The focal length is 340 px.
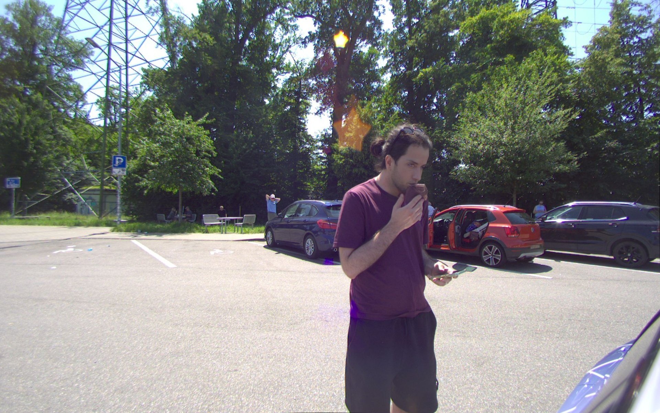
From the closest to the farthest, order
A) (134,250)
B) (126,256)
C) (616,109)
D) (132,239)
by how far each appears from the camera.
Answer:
(126,256), (134,250), (132,239), (616,109)

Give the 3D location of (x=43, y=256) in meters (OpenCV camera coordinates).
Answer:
(-7.62, 1.40, 9.23)

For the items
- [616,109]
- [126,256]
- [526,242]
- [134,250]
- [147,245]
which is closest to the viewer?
[526,242]

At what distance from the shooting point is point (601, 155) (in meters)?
20.1

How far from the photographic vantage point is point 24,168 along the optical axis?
26.4m

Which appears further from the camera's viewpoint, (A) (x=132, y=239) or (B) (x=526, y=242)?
(A) (x=132, y=239)

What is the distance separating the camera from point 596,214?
9.09 meters

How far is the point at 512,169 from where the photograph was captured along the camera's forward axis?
17.4 m

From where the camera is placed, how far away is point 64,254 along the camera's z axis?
31.1 ft

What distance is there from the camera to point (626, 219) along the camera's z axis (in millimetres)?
8548

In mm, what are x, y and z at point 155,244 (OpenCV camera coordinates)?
(-5853, 1407, 11775)

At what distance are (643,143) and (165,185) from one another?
2693 centimetres

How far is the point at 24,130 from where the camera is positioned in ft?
88.5

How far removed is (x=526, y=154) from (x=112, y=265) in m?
17.0

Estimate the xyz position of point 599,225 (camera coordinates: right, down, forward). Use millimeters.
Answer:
(7154, 581, 8918)

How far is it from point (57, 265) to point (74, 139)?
58.0m

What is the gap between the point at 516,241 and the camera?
26.0 ft

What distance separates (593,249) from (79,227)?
74.6ft

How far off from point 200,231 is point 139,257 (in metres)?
7.97

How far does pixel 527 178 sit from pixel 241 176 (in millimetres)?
19239

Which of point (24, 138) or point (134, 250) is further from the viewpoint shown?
point (24, 138)

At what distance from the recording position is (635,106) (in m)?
23.0

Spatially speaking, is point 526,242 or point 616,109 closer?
point 526,242
